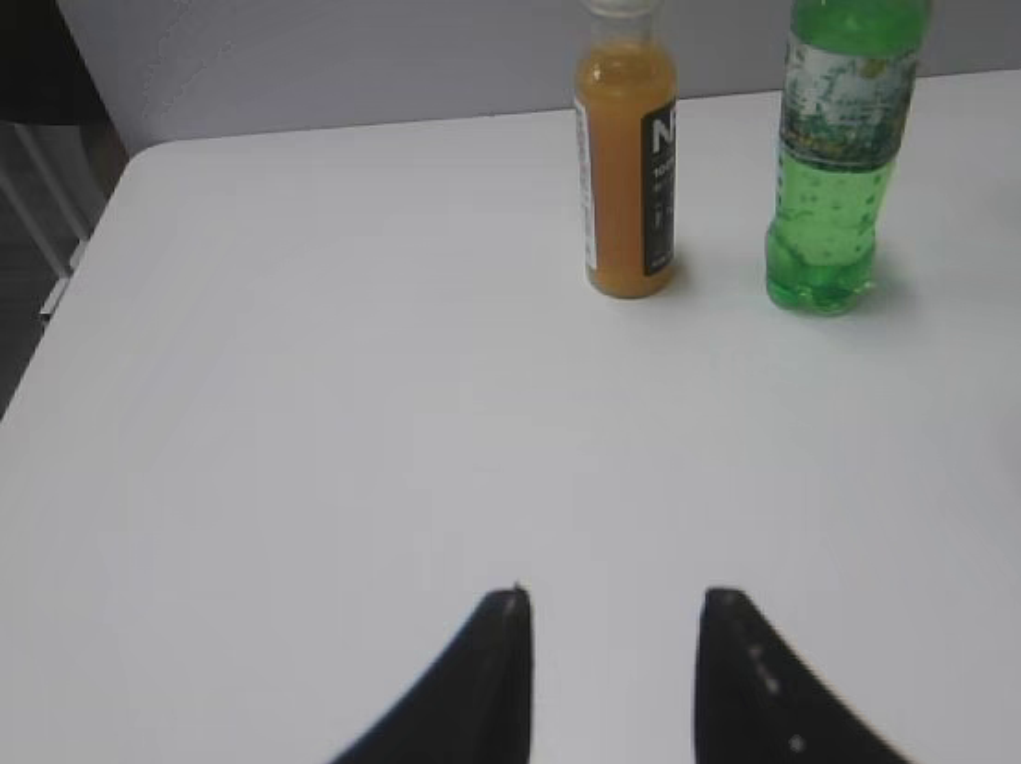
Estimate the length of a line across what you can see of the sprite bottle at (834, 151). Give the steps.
Real size ≈ 5.0 cm
Edges: (782, 144), (892, 159)
Size in pixels = √((892 − 782)² + (159 − 144)²) = 111 px
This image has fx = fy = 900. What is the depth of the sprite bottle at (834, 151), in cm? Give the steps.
Depth = focal length × real size / size in pixels = 900 × 5.0 / 111 = 40.5 cm
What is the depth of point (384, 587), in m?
0.374
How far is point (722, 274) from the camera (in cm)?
51.5
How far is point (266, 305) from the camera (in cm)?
49.7
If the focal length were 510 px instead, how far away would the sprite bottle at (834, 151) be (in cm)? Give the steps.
Depth = focal length × real size / size in pixels = 510 × 5.0 / 111 = 23.0 cm
